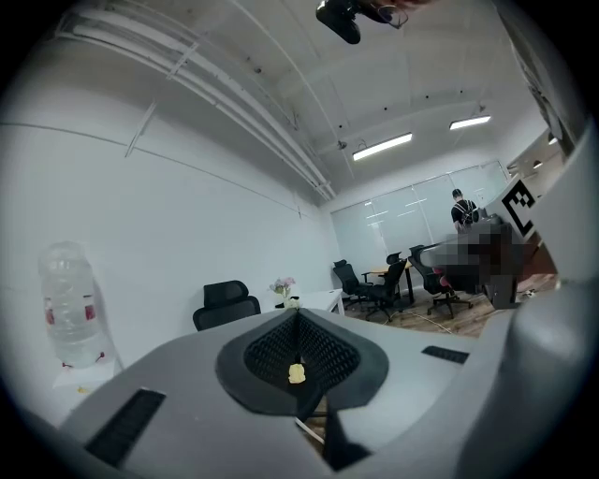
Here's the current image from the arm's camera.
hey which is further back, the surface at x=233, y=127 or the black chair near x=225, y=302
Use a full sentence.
For the surface at x=233, y=127 versus the black chair near x=225, y=302, the deeper object is the surface at x=233, y=127.
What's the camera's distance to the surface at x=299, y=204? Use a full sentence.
The camera sees the surface at x=299, y=204 at a depth of 2.8 m.
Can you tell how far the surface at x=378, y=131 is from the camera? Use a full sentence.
The image puts the surface at x=378, y=131 at a depth of 2.4 m.
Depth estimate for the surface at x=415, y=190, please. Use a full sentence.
In camera coordinates, the surface at x=415, y=190 has a depth of 2.7 m.
